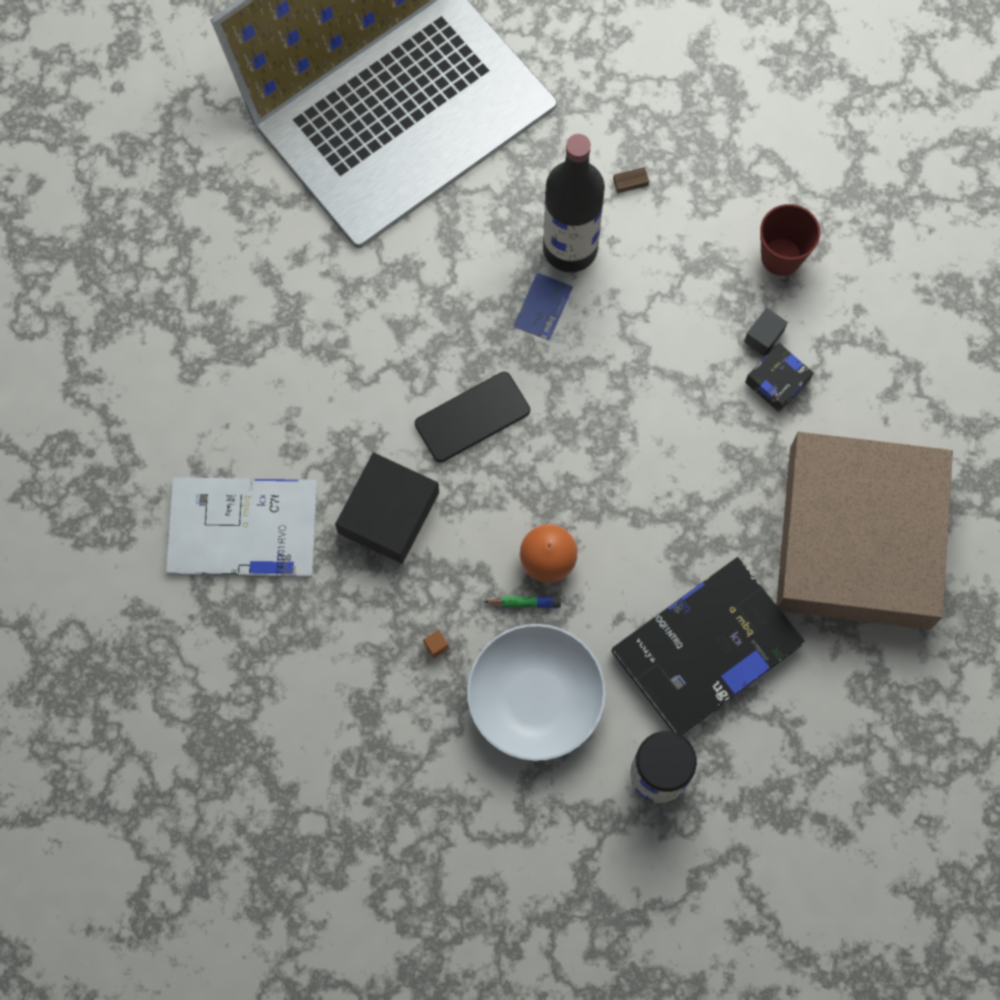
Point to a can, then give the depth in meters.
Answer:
(663, 766), 2.251 meters

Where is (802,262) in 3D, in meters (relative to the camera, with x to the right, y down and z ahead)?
(0.406, -0.318, 2.508)

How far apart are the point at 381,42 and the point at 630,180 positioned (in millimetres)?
409

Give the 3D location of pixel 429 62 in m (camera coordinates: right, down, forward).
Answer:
(-0.099, -0.615, 2.630)

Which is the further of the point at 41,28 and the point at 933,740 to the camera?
the point at 41,28

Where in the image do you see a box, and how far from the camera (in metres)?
[387,507], 2.409 metres

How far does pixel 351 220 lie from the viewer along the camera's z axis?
2.563m

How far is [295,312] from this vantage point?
2.537m

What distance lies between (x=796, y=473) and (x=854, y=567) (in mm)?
141

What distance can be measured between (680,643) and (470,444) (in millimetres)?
383

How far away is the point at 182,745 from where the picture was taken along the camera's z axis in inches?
93.35

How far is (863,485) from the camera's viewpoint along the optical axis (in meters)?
2.391

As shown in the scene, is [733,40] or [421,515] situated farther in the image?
[733,40]

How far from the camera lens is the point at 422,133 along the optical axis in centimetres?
259.9

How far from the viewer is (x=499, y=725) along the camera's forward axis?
7.759 feet

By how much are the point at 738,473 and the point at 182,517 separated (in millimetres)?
733

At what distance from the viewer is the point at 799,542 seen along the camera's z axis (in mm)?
2370

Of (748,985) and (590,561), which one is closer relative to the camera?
(748,985)

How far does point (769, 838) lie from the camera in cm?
233.5
